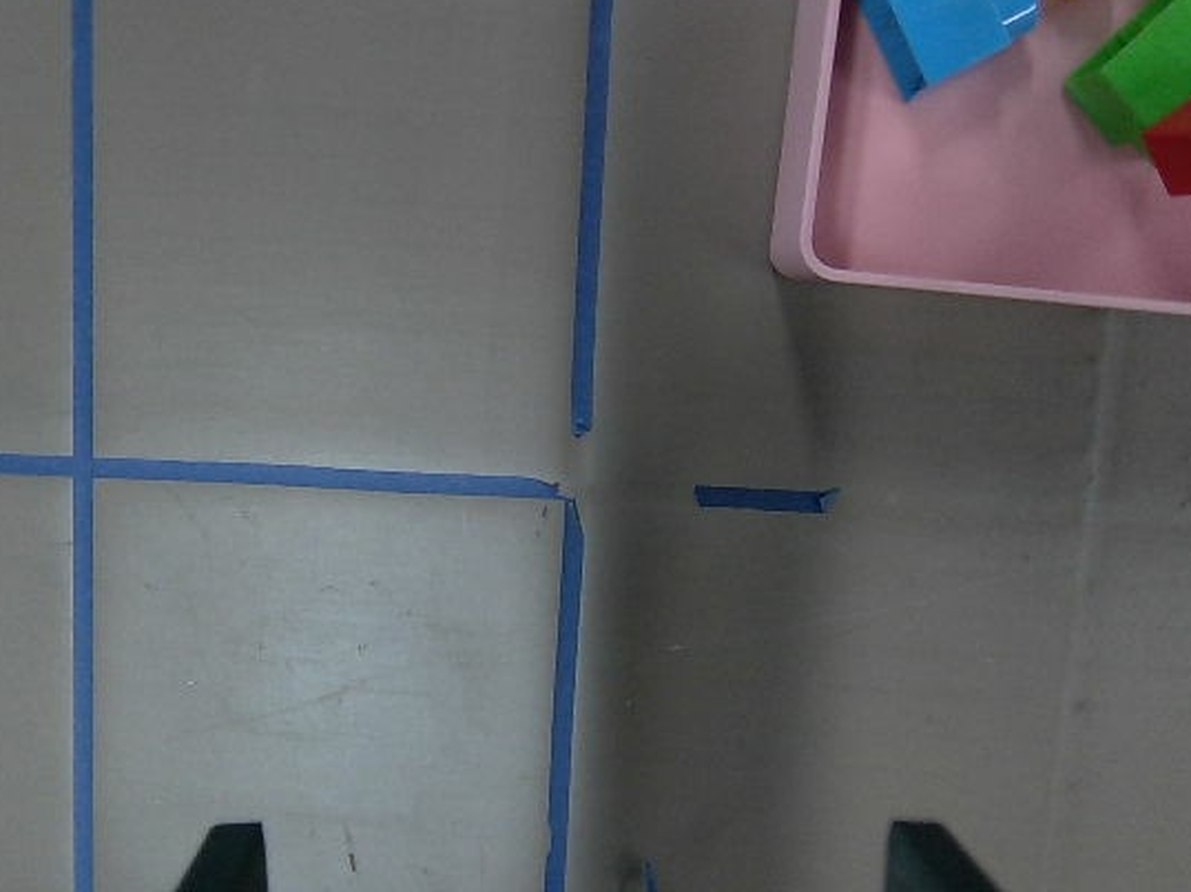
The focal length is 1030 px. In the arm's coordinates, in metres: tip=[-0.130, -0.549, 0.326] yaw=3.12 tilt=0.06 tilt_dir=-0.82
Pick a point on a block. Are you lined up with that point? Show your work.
Block: at (937, 14)
Going straight down, the gripper lands at: (565, 543)
Error right in the picture: about 0.156 m
Error up in the picture: about 0.224 m
Picture right, in the arm's axes = (cos(yaw), sin(yaw)) = (cos(3.12), sin(3.12)) = (-1.000, 0.022)
Picture up, in the arm's axes = (-sin(yaw), cos(yaw)) = (-0.022, -1.000)
Move = error right * picture right + error up * picture up = 0.156 * (-1.000, 0.022) + 0.224 * (-0.022, -1.000) = (-0.161, -0.221) m
New position = tip + move = (-0.130, -0.549) + (-0.161, -0.221) = (-0.291, -0.770) m
Length of the move = sqrt((-0.161)^2 + (-0.221)^2) = 0.273 m
Lined up (within 0.02 m)? 0.273 >= 0.02, so no
